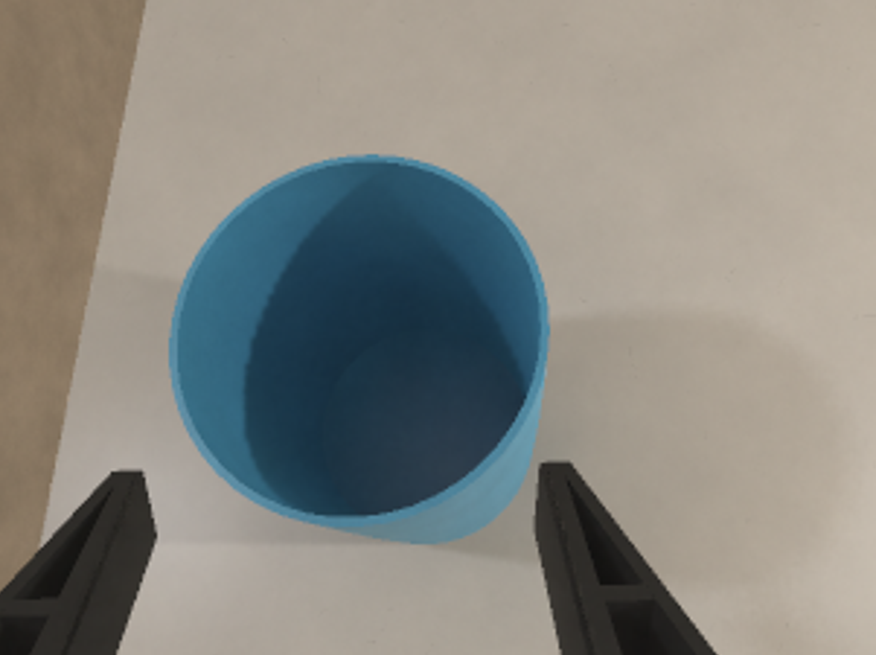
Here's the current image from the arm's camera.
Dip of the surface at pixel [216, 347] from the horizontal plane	90 degrees
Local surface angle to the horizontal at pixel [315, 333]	89 degrees
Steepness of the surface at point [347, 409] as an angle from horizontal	1 degree
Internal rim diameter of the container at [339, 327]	3.7 inches
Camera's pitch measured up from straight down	18 degrees
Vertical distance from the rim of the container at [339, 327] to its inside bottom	6.1 inches
